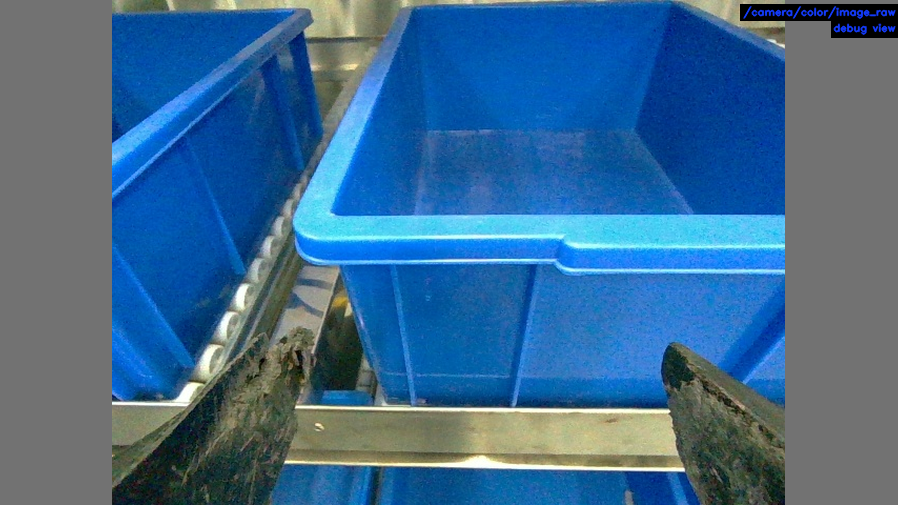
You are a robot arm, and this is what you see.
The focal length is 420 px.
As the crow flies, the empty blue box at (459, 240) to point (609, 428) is 18 cm.
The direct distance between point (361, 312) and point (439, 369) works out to 7 cm.
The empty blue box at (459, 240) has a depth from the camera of 17 cm.
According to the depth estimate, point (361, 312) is 23 cm from the camera.
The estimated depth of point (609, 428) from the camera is 27 cm.
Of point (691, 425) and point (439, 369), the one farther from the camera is point (439, 369).
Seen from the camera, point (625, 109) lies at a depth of 61 cm.
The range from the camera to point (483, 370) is 26 cm.
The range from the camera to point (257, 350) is 9 cm.
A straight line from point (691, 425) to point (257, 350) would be 9 cm long.
